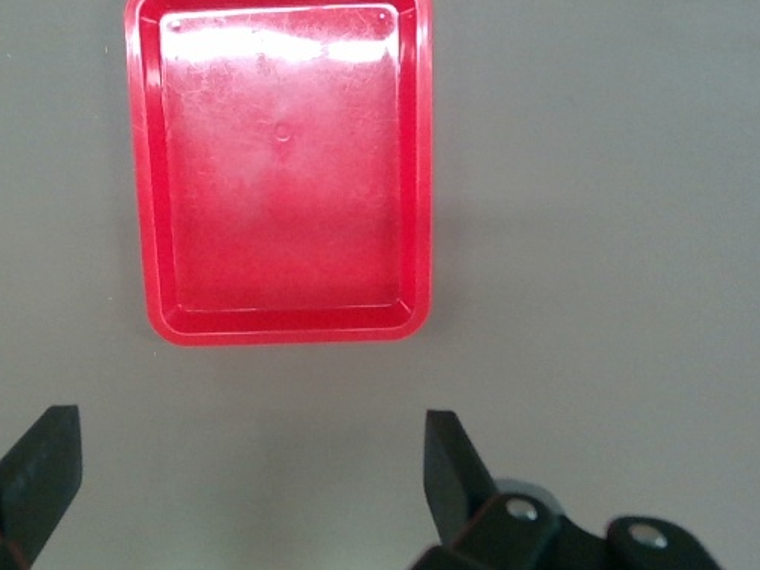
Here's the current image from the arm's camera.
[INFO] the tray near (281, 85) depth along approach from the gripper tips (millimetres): 391
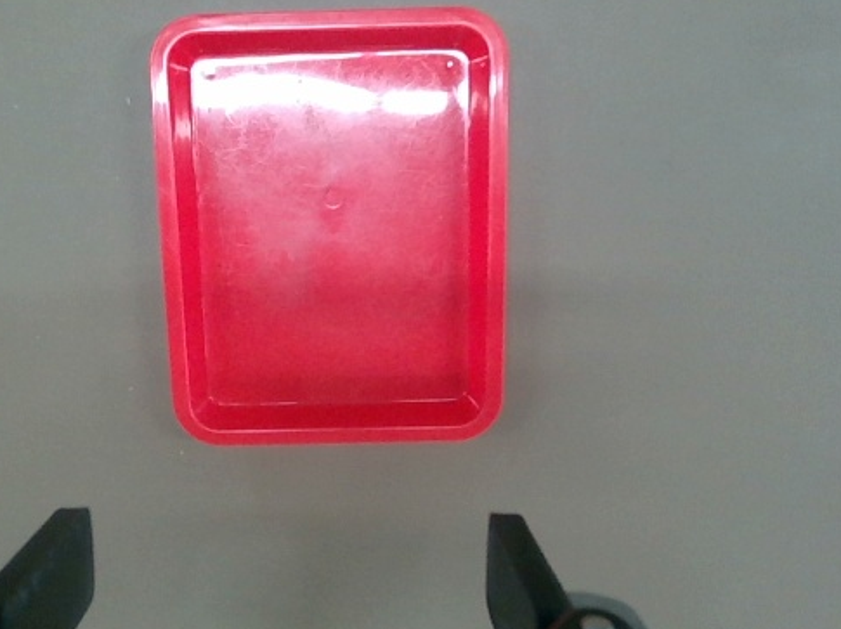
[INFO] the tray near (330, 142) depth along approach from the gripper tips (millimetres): 383
